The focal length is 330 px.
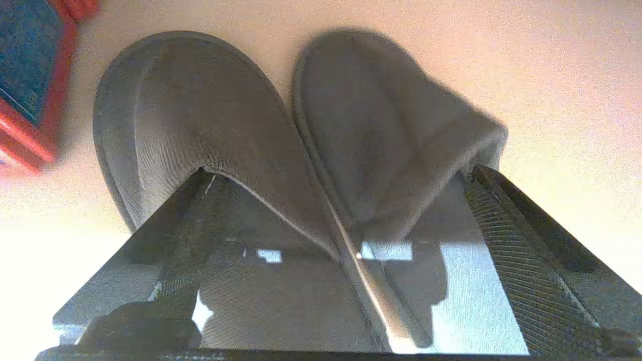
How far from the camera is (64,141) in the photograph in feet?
0.663

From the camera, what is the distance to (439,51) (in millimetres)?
288

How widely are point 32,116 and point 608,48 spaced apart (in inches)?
19.39

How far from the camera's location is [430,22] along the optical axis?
0.968 feet

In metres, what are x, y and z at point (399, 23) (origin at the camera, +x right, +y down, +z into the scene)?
(0.070, -0.143, 0.287)

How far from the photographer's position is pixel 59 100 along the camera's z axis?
0.639 feet

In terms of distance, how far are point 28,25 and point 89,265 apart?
13.2 cm

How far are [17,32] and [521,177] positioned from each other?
34.0 centimetres

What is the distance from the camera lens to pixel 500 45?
0.306 metres

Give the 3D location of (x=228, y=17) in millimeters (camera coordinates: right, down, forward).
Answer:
(-72, -130, 251)

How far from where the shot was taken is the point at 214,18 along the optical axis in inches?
9.80

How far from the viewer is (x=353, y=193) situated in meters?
0.188

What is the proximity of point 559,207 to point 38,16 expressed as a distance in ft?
1.244

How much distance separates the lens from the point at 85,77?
0.705 feet

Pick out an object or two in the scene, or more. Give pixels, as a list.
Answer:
- slippers [281,145]
